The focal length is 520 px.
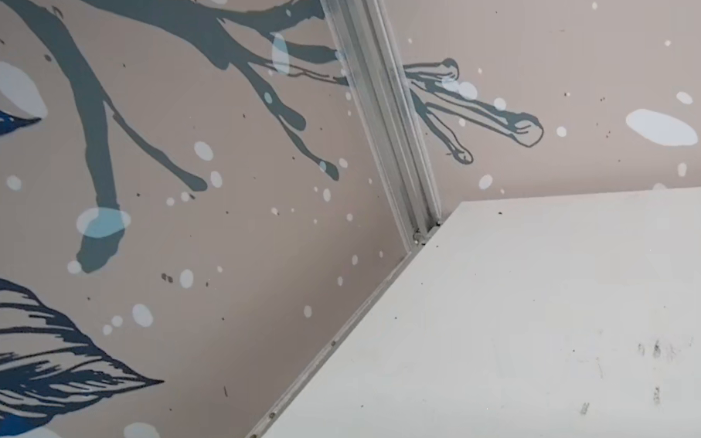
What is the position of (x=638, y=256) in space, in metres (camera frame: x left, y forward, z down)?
(-0.219, 0.358, 0.024)

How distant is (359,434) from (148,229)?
194mm

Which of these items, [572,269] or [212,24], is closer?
[572,269]

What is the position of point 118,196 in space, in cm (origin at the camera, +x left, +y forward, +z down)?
(14.0, 39.0, -1.0)

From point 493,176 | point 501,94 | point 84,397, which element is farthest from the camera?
point 493,176

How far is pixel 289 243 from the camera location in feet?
1.613

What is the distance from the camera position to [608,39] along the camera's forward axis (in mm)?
439

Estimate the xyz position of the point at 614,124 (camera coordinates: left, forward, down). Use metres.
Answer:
(-0.249, 0.461, -0.086)

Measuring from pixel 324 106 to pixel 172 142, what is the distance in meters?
0.161

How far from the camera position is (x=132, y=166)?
15.69 inches

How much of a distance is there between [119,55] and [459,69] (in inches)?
11.30

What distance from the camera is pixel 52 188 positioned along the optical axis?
364 mm

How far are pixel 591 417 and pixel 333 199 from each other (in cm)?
33.9

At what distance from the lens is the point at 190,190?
0.427 meters

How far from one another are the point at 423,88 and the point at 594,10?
188 mm

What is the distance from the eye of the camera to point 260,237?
46.9 cm

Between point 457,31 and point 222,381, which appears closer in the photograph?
point 222,381

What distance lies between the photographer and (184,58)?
0.433 metres

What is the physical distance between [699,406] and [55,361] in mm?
365

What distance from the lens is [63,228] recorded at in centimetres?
36.5

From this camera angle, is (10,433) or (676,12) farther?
(676,12)

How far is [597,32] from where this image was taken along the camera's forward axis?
1.449ft

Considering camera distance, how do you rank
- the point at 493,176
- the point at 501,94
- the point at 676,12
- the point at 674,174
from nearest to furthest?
1. the point at 676,12
2. the point at 674,174
3. the point at 501,94
4. the point at 493,176
